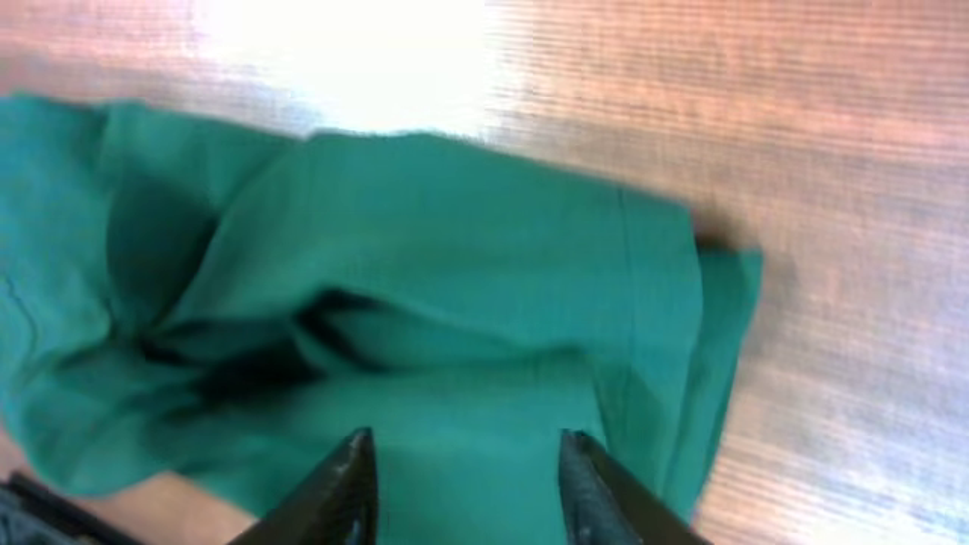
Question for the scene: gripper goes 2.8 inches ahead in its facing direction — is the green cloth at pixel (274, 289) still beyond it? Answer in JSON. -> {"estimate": true}
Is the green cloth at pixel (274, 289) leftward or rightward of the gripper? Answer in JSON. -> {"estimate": "left"}
